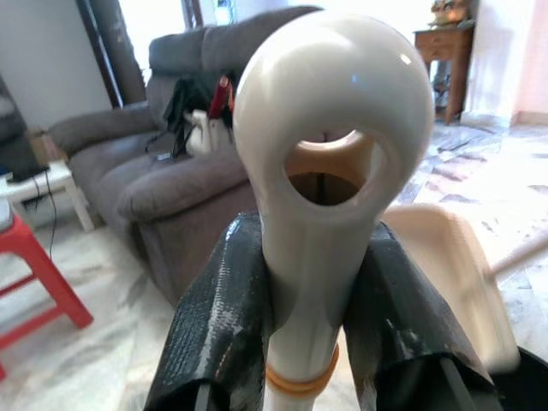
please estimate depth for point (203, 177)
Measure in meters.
0.945 meters.

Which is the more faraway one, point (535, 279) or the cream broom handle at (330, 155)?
Point (535, 279).

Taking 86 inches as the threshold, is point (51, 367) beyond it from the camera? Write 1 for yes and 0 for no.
0

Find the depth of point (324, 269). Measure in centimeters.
6.6 centimeters.

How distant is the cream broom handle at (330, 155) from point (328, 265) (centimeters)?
2.1 centimeters.

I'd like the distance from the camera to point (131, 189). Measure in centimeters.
91.8 centimeters.

